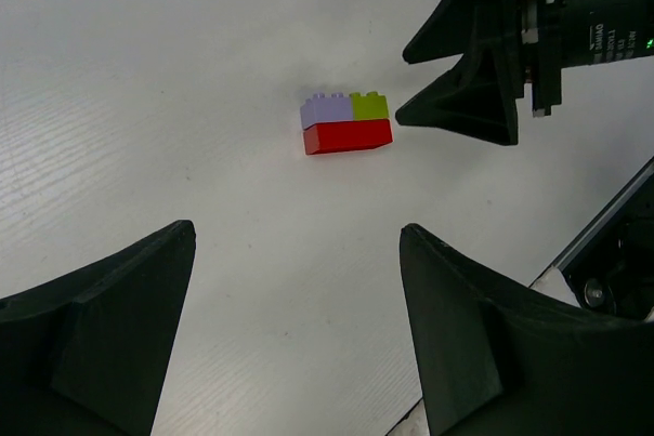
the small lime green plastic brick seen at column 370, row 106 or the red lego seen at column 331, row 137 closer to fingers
The red lego is nearest.
